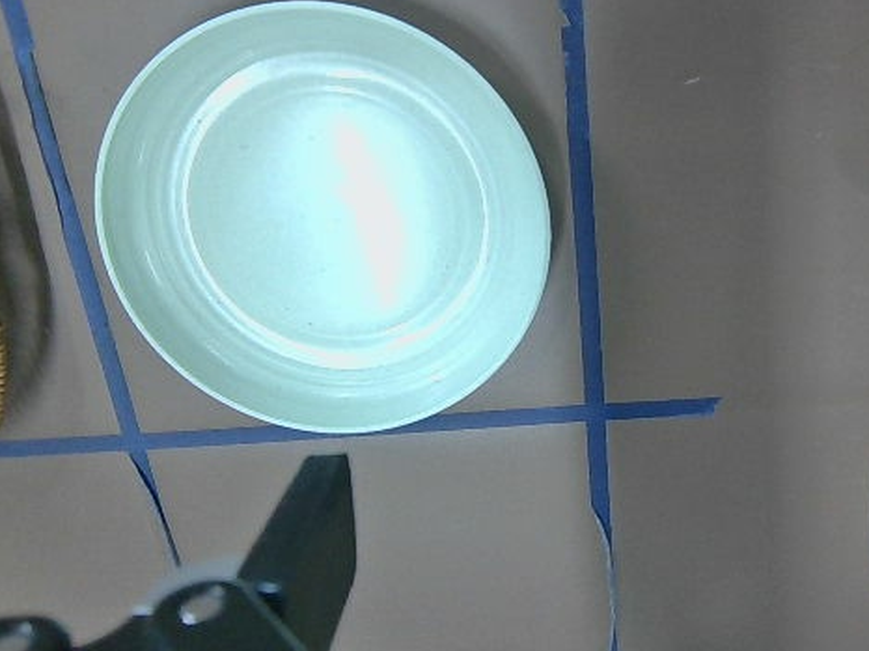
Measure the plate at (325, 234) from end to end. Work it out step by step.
Actual size ≈ 19.6 cm
Endpoints: (96, 217), (547, 217)
Size in the image = 547 − 96 = 451 px
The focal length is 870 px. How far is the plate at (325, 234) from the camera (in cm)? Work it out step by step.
Depth = focal length × actual size ÷ size in the image = 870 × 19.6 ÷ 451 = 37.8 cm
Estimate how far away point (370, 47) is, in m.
0.360
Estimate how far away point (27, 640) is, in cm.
9.2
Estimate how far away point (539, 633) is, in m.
0.493
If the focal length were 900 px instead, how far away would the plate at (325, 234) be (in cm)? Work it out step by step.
Depth = focal length × actual size ÷ size in the image = 900 × 19.6 ÷ 451 = 39.1 cm
